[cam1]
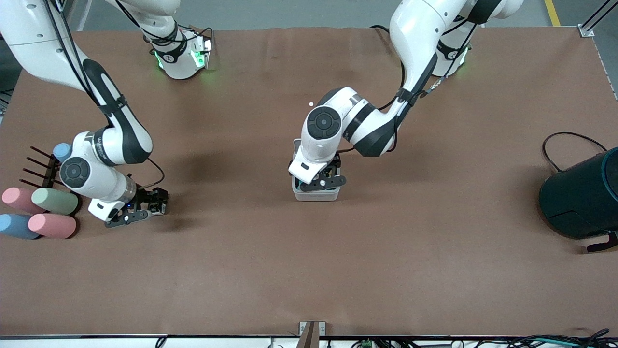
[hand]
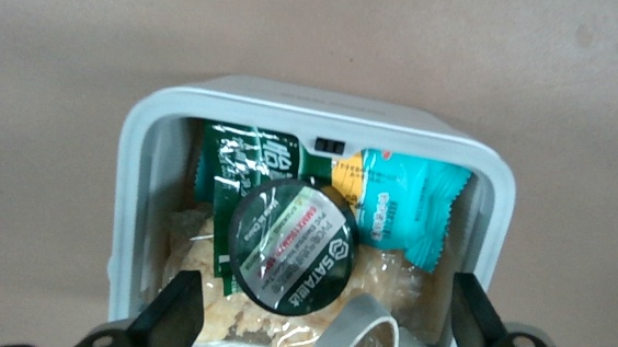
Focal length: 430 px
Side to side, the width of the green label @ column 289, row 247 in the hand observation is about five centimetres.
